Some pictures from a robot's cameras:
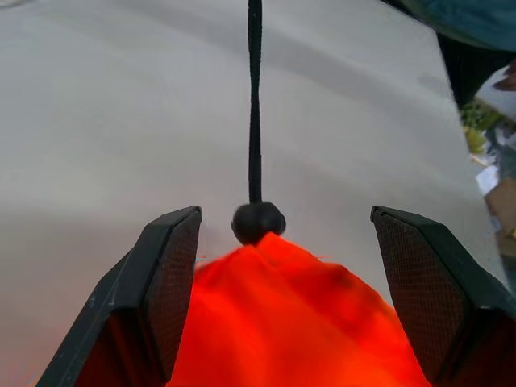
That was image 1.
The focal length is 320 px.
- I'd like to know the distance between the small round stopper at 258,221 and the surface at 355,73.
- About 28.4cm
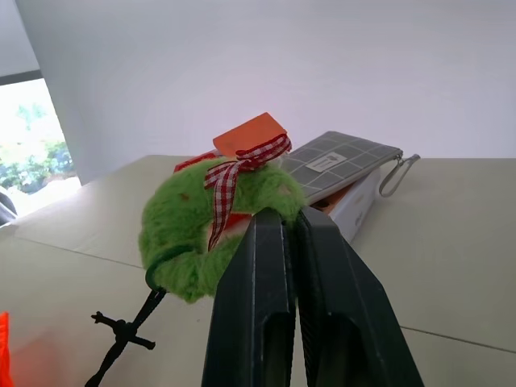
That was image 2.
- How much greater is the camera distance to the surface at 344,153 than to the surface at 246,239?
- About 37.4cm
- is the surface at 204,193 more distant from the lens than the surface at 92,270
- Nope
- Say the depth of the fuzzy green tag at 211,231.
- About 12.0cm
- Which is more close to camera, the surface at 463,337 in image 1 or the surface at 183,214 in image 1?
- The surface at 463,337 in image 1
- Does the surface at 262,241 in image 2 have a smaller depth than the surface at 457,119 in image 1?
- Yep
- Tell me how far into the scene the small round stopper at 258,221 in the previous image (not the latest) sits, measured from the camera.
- About 10.9cm
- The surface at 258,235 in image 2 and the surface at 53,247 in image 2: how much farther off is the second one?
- About 42.5cm
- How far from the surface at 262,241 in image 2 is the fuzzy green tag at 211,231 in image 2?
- About 5.0cm
